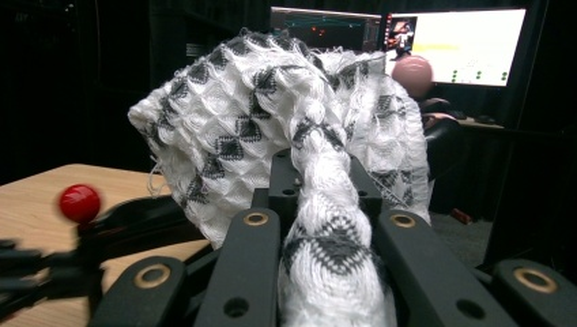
The white-and-black knitted cloth at (306, 143) and pixel (206, 23) are 75.8 inches apart.
Measured point to point, pixel (538, 141) and pixel (132, 181) are 50.6 inches apart.
The difference in camera distance, pixel (206, 23) minus pixel (538, 141), is 28.6 inches.
Checking pixel (146, 81) against the white-and-black knitted cloth at (306, 143), the one with less depth is the white-and-black knitted cloth at (306, 143).
